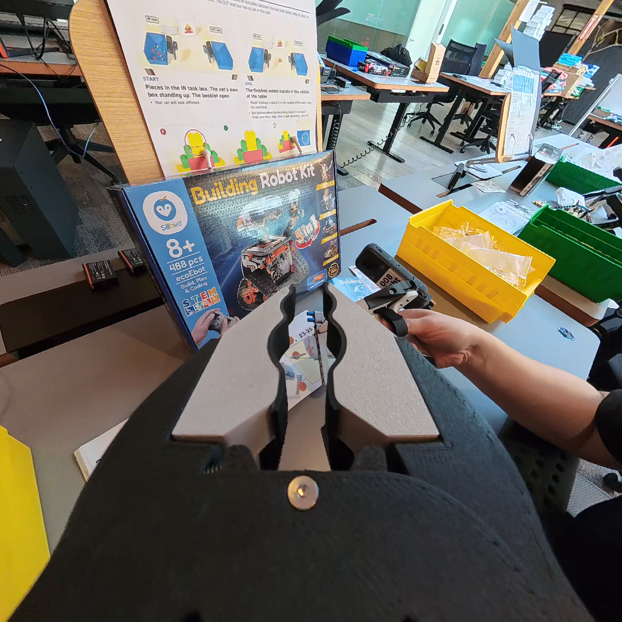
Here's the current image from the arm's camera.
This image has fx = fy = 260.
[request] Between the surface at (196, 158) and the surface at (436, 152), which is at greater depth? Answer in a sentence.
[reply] Checking the surface at (196, 158) against the surface at (436, 152), the farther from the camera turns out to be the surface at (436, 152).
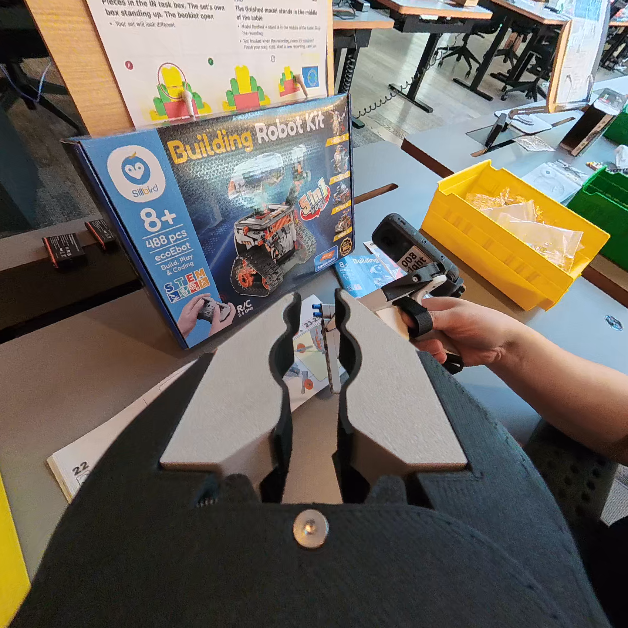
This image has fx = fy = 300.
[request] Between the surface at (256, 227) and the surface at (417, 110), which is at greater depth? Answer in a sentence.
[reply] Checking the surface at (256, 227) against the surface at (417, 110), the farther from the camera turns out to be the surface at (417, 110).
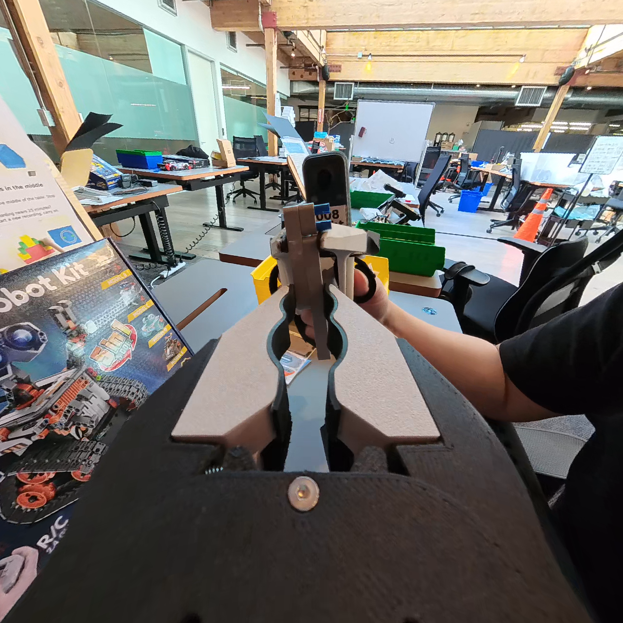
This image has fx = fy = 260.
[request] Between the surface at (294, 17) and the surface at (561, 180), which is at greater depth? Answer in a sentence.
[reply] Checking the surface at (294, 17) against the surface at (561, 180), the farther from the camera turns out to be the surface at (294, 17).
